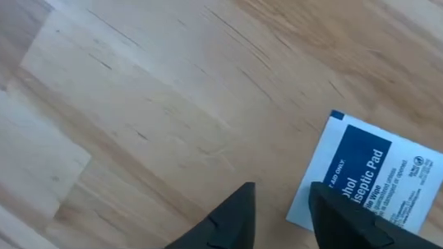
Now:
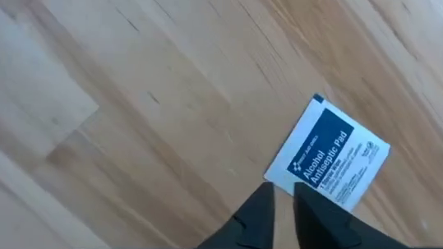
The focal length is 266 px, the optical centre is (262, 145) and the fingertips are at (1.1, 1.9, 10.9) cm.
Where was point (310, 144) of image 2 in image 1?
[336, 172]
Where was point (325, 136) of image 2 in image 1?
[353, 159]
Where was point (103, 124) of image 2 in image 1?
[98, 172]
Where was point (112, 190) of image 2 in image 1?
[120, 239]
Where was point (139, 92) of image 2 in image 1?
[125, 132]
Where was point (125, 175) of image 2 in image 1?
[130, 222]
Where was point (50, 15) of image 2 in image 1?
[32, 76]
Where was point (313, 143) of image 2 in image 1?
[339, 170]
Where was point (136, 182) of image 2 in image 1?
[142, 227]
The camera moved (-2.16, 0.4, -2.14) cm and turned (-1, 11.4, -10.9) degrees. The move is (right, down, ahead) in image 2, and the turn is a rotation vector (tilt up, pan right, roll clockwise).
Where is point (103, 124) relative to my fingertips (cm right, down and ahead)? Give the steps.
In image 1: (98, 172)
Lens distortion: small
Corrected for the turn = (98, 172) rotated by (1, -11.4, 10.9) degrees = (12, 129)
Shift in x = 12 - 103 = -91 px
Pixels from centre = 12 - 262 = -250 px
Depth = (focal length * move right - pixels from centre * move ahead) / shift = (266 * (-2.16) - (-250) * (-2.14)) / (-91) = (-574.56 - 535) / (-91) = -1109.56 / (-91) = 12.2 cm
Right of the camera = (x - centre x) * depth / focal length = (103 - 262) * 12.2 / 266 = -7.3 cm
Down from the camera = (y - centre y) * depth / focal length = (124 - 145) * 12.2 / 266 = -1.0 cm
Offset = (right, down, depth) - fingertips = (-7.3, -1.0, 12.2) - (1.1, 1.9, 10.9) = (-8.4, -2.9, 1.3) cm
Between the fingers? no
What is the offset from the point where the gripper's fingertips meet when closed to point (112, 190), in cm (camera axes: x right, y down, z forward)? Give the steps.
In image 1: (120, 239)
Lens distortion: small
Corrected for the turn = (120, 239) rotated by (1, -11.4, 10.9) degrees = (26, 209)
Shift in x = 26 - 112 = -86 px
Pixels from centre = 26 - 262 = -236 px
Depth = (focal length * move right - pixels from centre * move ahead) / shift = (266 * (-2.16) - (-236) * (-2.14)) / (-86) = (-574.56 - 505.04) / (-86) = -1079.6 / (-86) = 12.6 cm
Right of the camera = (x - centre x) * depth / focal length = (112 - 262) * 12.6 / 266 = -7.1 cm
Down from the camera = (y - centre y) * depth / focal length = (190 - 145) * 12.6 / 266 = 2.1 cm
Offset = (right, down, depth) - fingertips = (-7.1, 2.1, 12.6) - (1.1, 1.9, 10.9) = (-8.2, 0.2, 1.7) cm
Between the fingers? no
